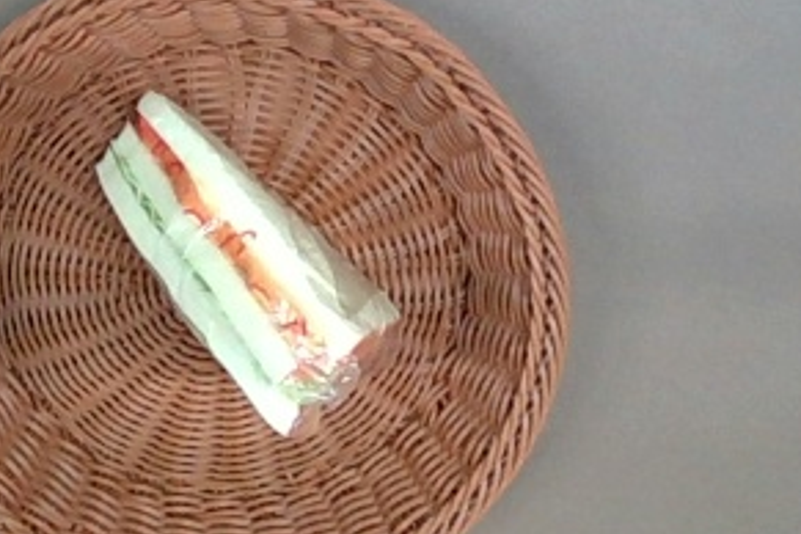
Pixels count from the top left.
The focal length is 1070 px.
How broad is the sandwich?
Around 5.5 cm.
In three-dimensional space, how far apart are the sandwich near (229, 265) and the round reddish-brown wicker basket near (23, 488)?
Around 17.5 cm.
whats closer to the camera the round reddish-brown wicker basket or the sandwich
The sandwich.
